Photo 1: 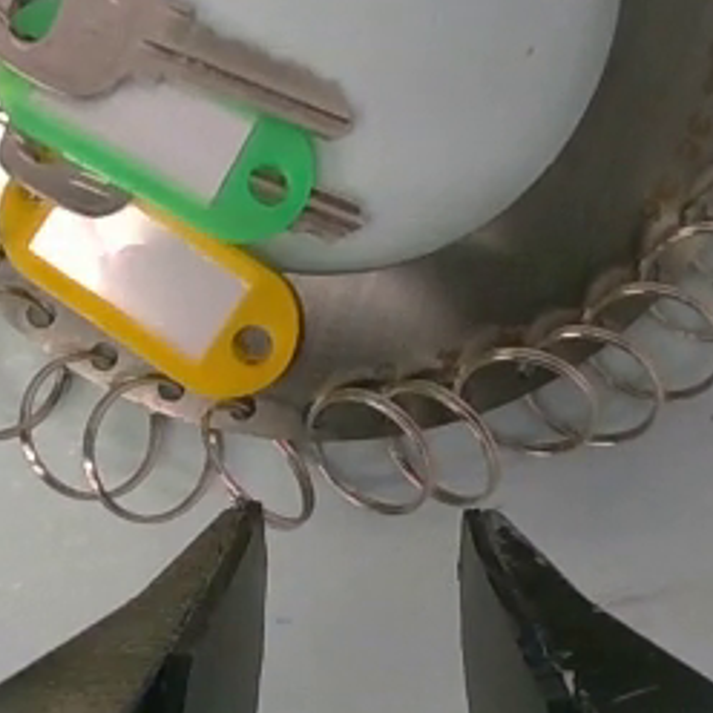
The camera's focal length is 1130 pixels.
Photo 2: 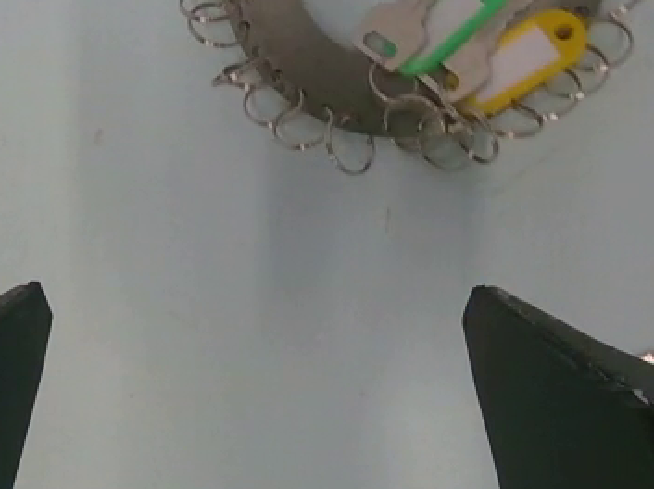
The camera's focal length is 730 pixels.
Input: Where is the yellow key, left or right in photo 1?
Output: Left.
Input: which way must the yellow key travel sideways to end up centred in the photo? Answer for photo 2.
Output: Left.
